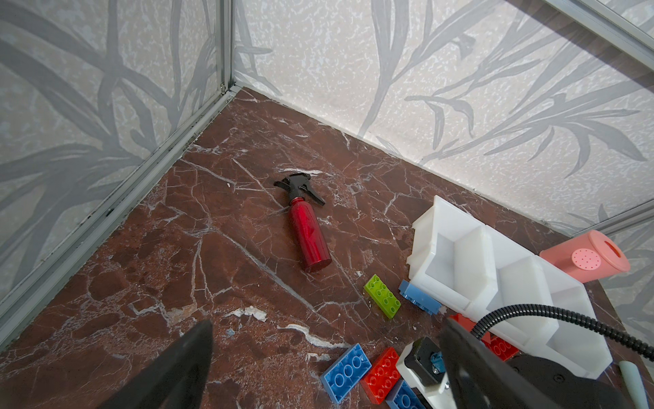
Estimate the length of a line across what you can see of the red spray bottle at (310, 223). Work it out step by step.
Real span: about 17.8 cm
Opposite edges: (292, 174), (327, 265)
Span in the image = sqrt((327 - 292)^2 + (265 - 174)^2) = 97 px
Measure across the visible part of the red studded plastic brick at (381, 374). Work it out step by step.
Real span: about 3.8 cm
Opposite edges: (372, 367), (394, 384)
Span in the image = sqrt((394 - 372)^2 + (384 - 367)^2) = 28 px
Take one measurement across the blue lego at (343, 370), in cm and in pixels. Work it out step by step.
Real span: about 4.1 cm
Opposite edges: (335, 362), (356, 384)
Span in the image = sqrt((356 - 335)^2 + (384 - 362)^2) = 30 px
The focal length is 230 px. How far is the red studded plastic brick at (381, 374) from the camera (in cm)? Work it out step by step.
Depth = focal length * real span / span in the image = 230 * 3.8 / 28 = 31.2 cm
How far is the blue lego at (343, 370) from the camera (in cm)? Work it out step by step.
Depth = focal length * real span / span in the image = 230 * 4.1 / 30 = 31.4 cm
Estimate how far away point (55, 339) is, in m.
0.247
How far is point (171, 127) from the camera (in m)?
0.487
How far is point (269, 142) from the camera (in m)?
0.513
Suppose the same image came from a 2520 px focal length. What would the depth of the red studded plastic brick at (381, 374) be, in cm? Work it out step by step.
Depth = focal length * real span / span in the image = 2520 * 3.8 / 28 = 342.0 cm
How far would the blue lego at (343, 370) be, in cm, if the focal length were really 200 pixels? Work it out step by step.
Depth = focal length * real span / span in the image = 200 * 4.1 / 30 = 27.3 cm
